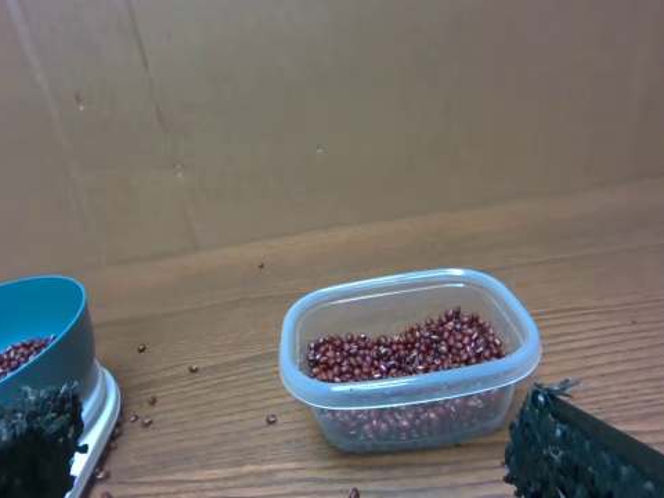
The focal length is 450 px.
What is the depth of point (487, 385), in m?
0.248
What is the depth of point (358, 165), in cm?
60.0
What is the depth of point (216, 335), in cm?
44.8
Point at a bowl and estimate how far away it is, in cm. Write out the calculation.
Location: (458, 400)
Edge pixels: (281, 377), (539, 344)
Span in the image = sqrt((539 - 281)^2 + (377 - 344)^2) = 260 px
Real span: about 15.2 cm
Depth = focal length * real span / span in the image = 450 * 15.2 / 260 = 26.3 cm
